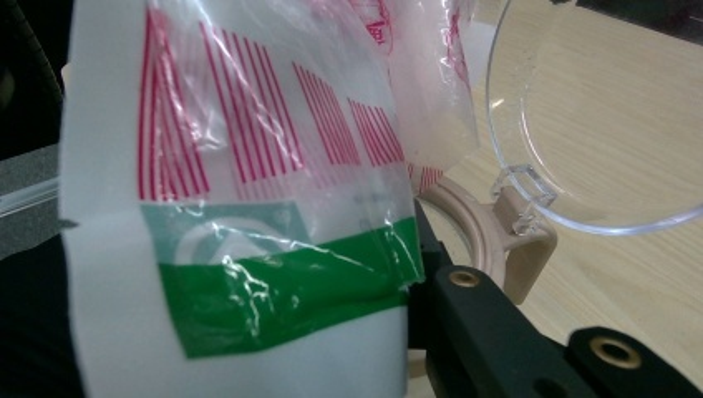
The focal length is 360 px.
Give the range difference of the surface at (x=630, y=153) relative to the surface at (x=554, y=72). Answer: Approximately -8.3 centimeters.
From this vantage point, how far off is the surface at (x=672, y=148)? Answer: Approximately 28.2 centimeters.
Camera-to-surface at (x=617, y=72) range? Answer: Approximately 36.1 centimeters.
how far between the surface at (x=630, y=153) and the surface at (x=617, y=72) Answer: Approximately 13.3 centimeters.
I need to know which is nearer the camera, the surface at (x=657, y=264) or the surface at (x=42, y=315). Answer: The surface at (x=657, y=264).
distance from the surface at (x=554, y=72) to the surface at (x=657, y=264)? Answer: Approximately 22.6 centimeters.
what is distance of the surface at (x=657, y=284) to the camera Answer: Approximately 20.6 centimeters.
